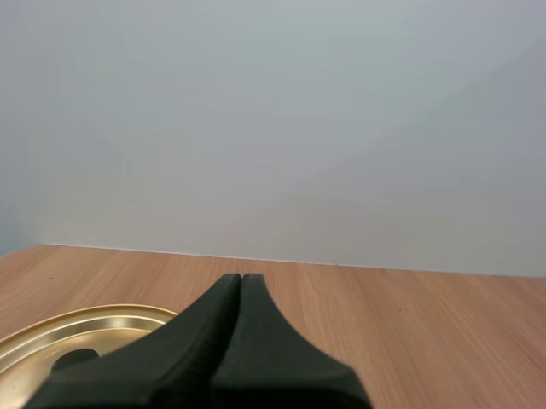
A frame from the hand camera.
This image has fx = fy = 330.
Question: Depth reading at point (x=293, y=166)? A rough figure will do. Tell me briefly.
Answer: Approximately 46 cm.

Question: So how far away from us is point (x=232, y=115) in this picture? A rough figure will do. Tell me briefly.
Answer: Point (x=232, y=115) sits about 43 cm away.

Question: I want the one farther from the camera, point (x=343, y=238) or point (x=78, y=104). Tell me briefly.
Answer: Point (x=343, y=238), it's more distant.

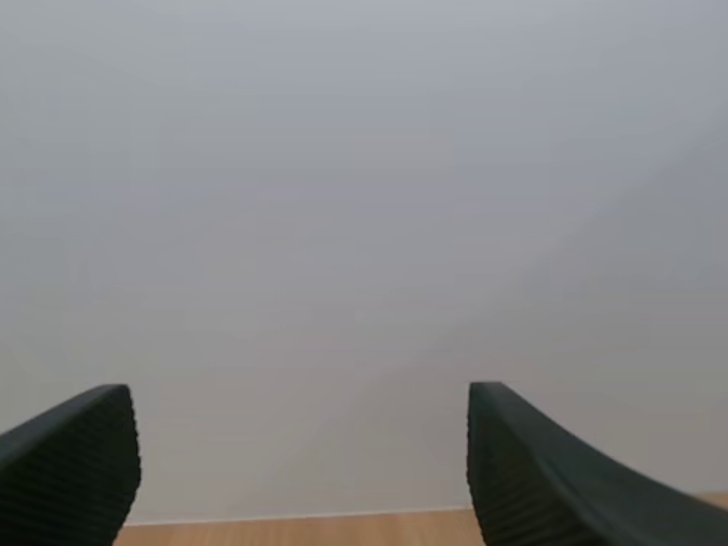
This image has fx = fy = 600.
Question: Depth reading at point (x=253, y=477)? A rough figure will do. Tell me briefly.
Answer: Approximately 51 cm.

Question: So how far away from us is point (x=170, y=487) in this picture? A rough figure will do. Tell me briefly.
Answer: Point (x=170, y=487) sits about 51 cm away.

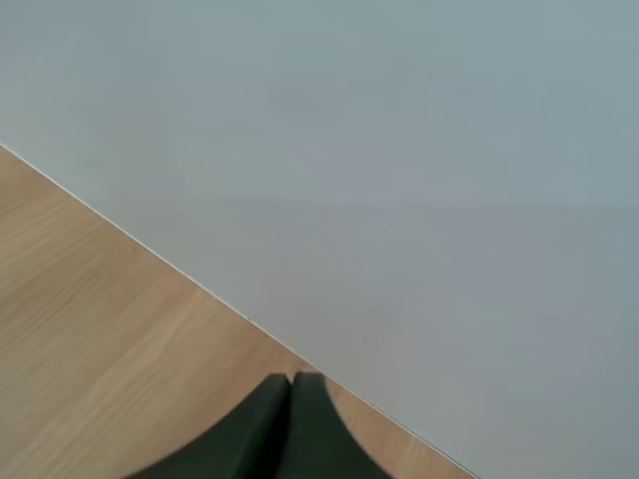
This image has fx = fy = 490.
Question: Depth reading at point (x=616, y=28)? A rough figure will do. Tell me briefly.
Answer: Approximately 20 cm.

Question: So how far away from us is point (x=187, y=91) in this picture? A rough figure will do. Tell me briefly.
Answer: Point (x=187, y=91) sits about 36 cm away.

